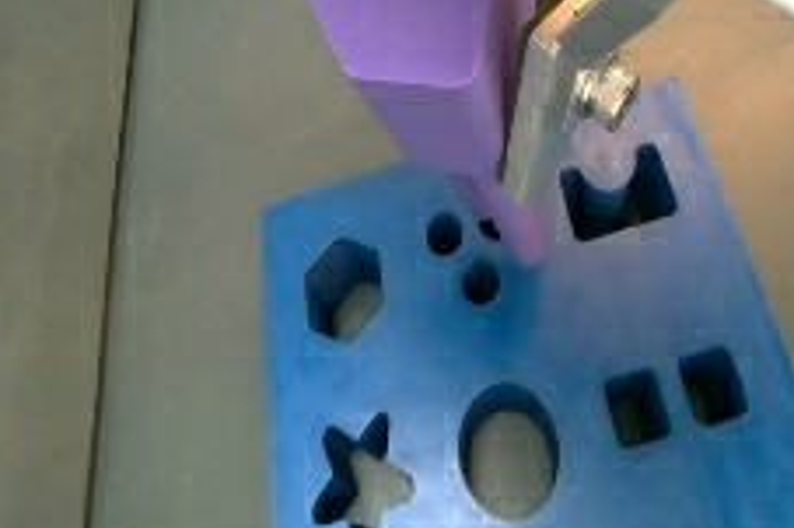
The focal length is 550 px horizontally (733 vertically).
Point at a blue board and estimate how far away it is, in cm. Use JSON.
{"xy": [648, 351], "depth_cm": 24.0}
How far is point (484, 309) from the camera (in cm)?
26.0
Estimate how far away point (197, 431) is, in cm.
31.5
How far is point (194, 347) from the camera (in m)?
0.33
